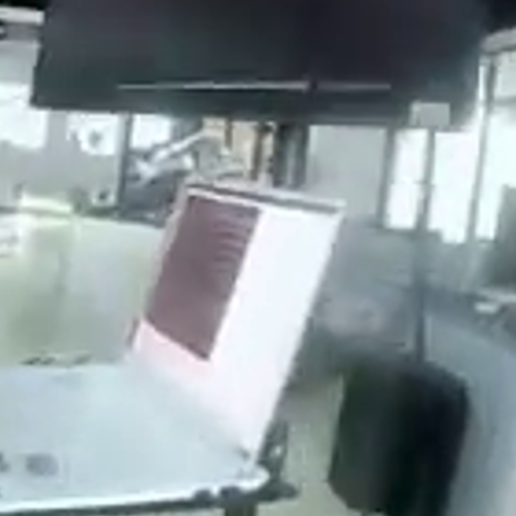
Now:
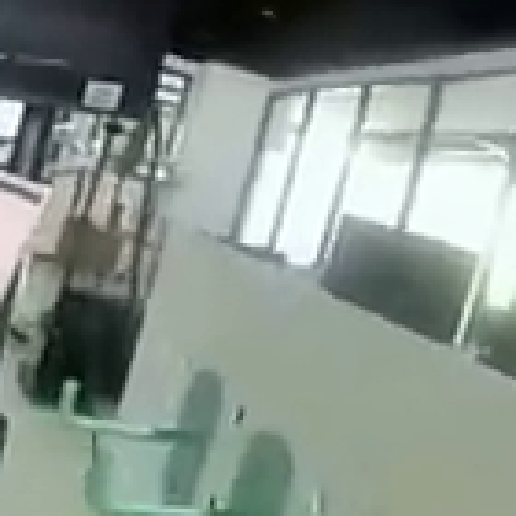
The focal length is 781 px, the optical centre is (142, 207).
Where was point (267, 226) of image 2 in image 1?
[412, 206]
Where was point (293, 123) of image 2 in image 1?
hidden
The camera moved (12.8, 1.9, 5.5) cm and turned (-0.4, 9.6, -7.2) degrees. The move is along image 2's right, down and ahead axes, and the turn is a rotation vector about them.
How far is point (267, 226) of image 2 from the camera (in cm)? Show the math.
Match in image 1: (412, 206)
Lens distortion: too large to triangulate
Estimated depth ≈ 496.4 cm
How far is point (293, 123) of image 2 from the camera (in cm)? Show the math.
Match in image 1: hidden, so can't triangulate
Estimated depth ≈ 490.0 cm
